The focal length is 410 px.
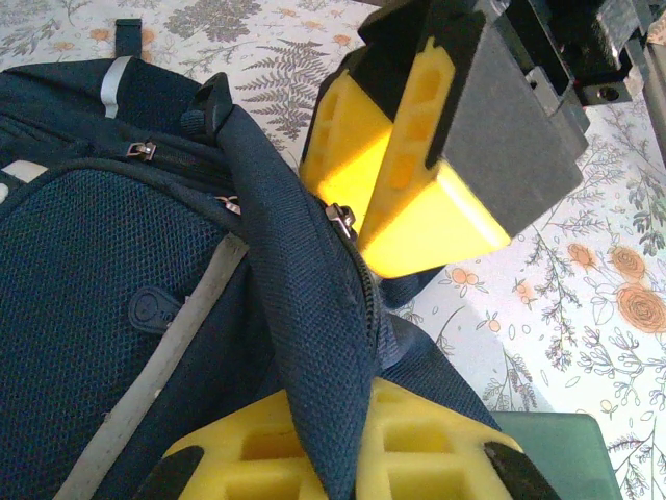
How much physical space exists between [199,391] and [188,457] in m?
0.068

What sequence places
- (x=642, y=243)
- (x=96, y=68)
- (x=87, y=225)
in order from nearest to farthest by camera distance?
(x=87, y=225) < (x=96, y=68) < (x=642, y=243)

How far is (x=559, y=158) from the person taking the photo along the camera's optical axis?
11.3 centimetres

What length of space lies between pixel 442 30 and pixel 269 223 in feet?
0.226

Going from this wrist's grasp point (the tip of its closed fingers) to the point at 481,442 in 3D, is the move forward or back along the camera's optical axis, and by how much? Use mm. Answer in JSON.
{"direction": "back", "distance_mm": 30}

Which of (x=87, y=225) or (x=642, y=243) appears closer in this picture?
(x=87, y=225)

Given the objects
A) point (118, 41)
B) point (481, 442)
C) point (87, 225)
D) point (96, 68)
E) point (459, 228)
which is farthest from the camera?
point (118, 41)

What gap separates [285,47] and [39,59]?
236mm

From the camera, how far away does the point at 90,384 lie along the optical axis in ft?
0.422

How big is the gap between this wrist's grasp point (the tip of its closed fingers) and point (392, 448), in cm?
2.3

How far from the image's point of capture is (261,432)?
7.2 centimetres

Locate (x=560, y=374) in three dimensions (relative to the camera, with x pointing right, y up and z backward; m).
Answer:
(0.146, -0.081, -0.263)

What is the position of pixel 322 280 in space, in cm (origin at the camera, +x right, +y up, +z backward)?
(-0.3, -0.6, -8.3)

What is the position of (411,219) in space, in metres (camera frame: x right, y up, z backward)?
(0.019, 0.008, -0.105)

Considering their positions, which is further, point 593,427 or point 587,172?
point 587,172

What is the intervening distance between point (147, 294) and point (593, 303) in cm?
29.9

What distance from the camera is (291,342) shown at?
0.069m

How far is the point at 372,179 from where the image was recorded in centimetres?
15.8

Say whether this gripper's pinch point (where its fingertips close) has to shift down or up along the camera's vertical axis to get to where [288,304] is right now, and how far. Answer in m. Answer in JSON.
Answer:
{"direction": "up", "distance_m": 0.024}

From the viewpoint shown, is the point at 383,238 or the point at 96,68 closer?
the point at 383,238

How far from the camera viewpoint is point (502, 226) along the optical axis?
0.107 metres

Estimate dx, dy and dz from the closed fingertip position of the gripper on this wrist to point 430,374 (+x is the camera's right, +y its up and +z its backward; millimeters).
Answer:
(24, 1, -16)

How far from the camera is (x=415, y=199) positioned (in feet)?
0.329

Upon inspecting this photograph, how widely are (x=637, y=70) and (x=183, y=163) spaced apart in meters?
0.174

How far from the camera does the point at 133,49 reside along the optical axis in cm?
39.8

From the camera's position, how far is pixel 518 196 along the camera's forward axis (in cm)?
10.8

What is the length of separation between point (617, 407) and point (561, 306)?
71 millimetres
